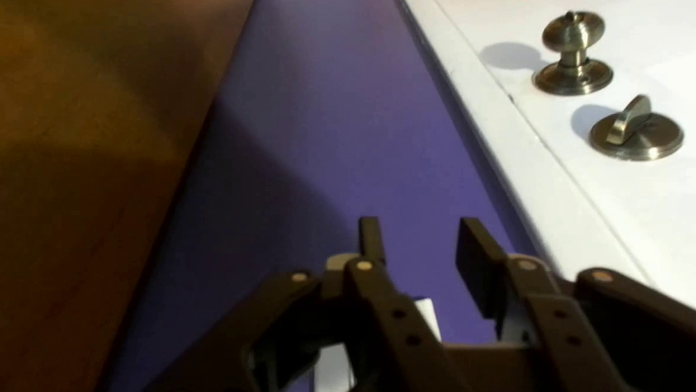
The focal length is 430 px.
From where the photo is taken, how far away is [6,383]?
0.224 m

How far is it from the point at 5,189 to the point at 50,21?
14.0 centimetres

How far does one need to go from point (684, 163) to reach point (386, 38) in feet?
1.328

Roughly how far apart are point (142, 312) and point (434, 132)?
300mm

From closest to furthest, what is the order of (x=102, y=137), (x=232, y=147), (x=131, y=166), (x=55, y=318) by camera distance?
(x=55, y=318), (x=102, y=137), (x=131, y=166), (x=232, y=147)

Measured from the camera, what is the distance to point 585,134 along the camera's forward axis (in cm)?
36.5

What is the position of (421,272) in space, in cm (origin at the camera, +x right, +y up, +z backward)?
(5.1, -5.3, -30.2)

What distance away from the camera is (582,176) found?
332 mm

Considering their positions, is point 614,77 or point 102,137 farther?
point 614,77

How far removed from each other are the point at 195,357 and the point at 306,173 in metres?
0.340

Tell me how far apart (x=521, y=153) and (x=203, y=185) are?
310mm

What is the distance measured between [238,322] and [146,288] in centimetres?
29.7

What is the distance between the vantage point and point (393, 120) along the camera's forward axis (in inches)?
17.80

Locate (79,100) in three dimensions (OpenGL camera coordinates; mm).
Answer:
(-203, 72, -324)

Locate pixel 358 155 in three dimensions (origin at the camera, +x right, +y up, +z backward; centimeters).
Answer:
(1.0, 3.9, -42.3)

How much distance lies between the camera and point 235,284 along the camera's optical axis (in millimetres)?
338

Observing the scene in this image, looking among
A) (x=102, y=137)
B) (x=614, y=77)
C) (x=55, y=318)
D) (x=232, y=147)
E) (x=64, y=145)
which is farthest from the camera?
(x=232, y=147)

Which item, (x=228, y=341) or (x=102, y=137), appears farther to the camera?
(x=102, y=137)

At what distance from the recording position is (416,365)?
79mm

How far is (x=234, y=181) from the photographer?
446mm

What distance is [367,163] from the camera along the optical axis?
1.342 ft

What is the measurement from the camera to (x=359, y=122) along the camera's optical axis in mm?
468

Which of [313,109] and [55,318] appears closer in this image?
[55,318]
